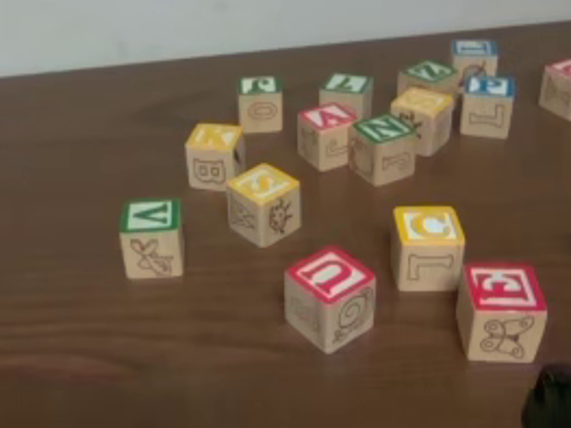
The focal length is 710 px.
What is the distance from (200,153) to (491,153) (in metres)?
0.185

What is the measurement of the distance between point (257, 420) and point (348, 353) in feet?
0.179

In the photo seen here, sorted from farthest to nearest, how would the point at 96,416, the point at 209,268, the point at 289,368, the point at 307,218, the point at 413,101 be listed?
1. the point at 413,101
2. the point at 307,218
3. the point at 209,268
4. the point at 289,368
5. the point at 96,416

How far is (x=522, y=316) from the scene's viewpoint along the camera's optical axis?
0.308 m

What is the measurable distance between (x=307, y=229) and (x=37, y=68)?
1.064 ft

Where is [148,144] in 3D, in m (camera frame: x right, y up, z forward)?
(-0.096, 0.048, 0.484)

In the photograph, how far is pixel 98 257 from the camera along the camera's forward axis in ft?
1.256

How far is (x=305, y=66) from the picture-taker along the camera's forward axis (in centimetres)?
58.2

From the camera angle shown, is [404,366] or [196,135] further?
[196,135]

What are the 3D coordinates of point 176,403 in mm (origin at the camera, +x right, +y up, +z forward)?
(-47, -80, 304)

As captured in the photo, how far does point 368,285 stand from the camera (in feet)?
1.055

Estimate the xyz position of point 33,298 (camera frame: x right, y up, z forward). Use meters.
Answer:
(-0.131, -0.044, 0.357)

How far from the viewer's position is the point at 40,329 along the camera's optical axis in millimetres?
339

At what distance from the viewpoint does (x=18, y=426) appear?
29.3 centimetres

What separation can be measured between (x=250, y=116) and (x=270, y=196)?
122 mm

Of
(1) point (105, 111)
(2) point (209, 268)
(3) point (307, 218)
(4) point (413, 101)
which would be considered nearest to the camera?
(2) point (209, 268)

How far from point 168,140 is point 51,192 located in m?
0.093

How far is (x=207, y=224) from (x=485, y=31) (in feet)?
1.155

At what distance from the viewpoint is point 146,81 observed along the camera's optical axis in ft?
1.863

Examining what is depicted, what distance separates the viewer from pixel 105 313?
348mm

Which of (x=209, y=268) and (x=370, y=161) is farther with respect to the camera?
(x=370, y=161)

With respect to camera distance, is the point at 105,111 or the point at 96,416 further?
the point at 105,111

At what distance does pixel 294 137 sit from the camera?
0.485m
